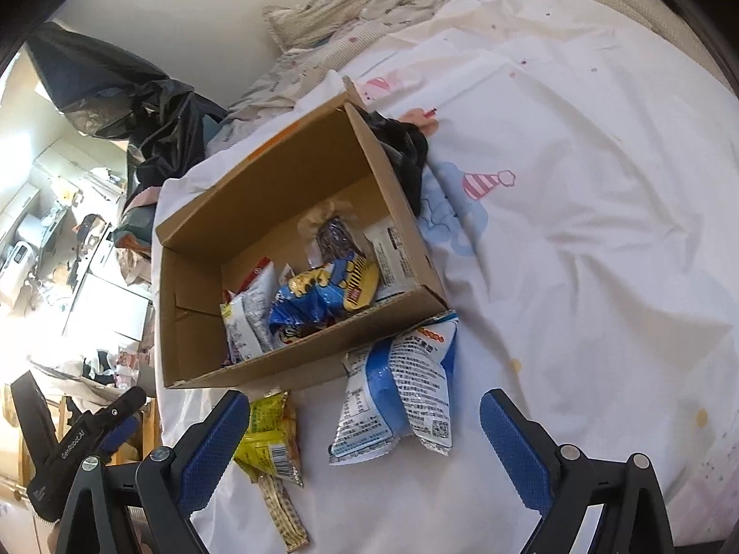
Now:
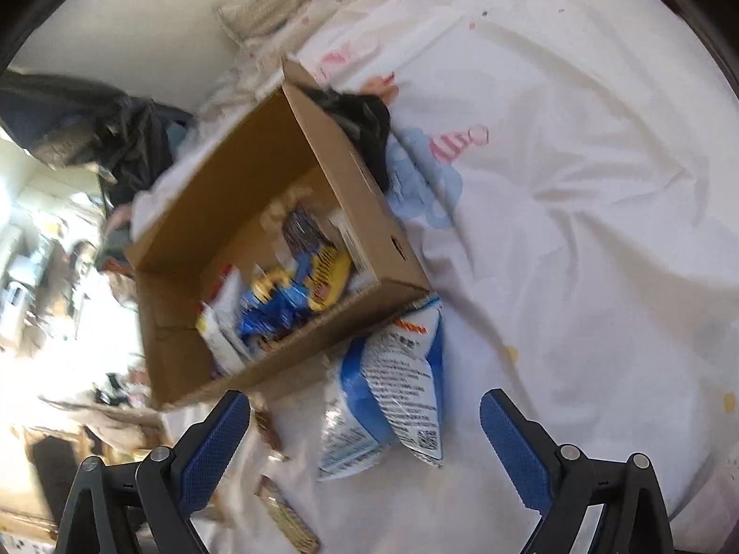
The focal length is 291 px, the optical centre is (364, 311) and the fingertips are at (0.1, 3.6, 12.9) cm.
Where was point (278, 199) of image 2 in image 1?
[317, 207]
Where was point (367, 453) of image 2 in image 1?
[379, 442]
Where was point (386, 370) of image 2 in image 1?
[409, 366]
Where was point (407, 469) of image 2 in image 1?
[411, 463]
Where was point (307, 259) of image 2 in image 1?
[343, 264]
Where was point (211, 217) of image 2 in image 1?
[250, 212]
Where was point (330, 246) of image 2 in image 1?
[362, 256]
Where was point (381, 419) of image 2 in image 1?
[399, 409]
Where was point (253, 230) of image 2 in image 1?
[286, 231]
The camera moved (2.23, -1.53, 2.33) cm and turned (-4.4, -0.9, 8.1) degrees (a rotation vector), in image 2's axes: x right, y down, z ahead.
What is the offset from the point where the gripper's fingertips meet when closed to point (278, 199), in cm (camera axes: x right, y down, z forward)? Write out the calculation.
Match in image 1: (317, 207)
Lens distortion: too large to triangulate
Estimated depth: about 28.8 cm
Right of the camera: about -9.3 cm
Down from the camera: about -12.0 cm
Offset = (right, down, depth) - fingertips = (-9.3, -12.0, 28.8) - (0.1, 3.6, 12.9) = (-9.4, -15.6, 15.9) cm
Between the fingers? no
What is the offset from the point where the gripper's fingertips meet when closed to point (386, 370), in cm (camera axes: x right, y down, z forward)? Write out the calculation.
Match in image 1: (409, 366)
Lens distortion: small
Corrected for the turn = (409, 366) rotated by (4.4, 0.9, -8.1) degrees = (419, 336)
Parallax in y = 336 - 370 = -34 px
Pixels from centre = 336 - 311 = 25 px
Depth = (focal length * move down - pixels from centre * move ahead) / parallax = (291 * (-1.53) - 25 * 2.33) / (-34) = (-445.23 - 58.25) / (-34) = -503.48 / (-34) = 14.8 cm
Right of the camera = (x - centre x) * depth / focal length = (386 - 364) * 14.8 / 291 = 1.1 cm
Down from the camera = (y - centre y) * depth / focal length = (370 - 311) * 14.8 / 291 = 3.0 cm
Offset = (right, down, depth) - fingertips = (1.1, 3.0, 14.8) - (0.1, 3.6, 12.9) = (1.0, -0.6, 1.9) cm
Between the fingers? no
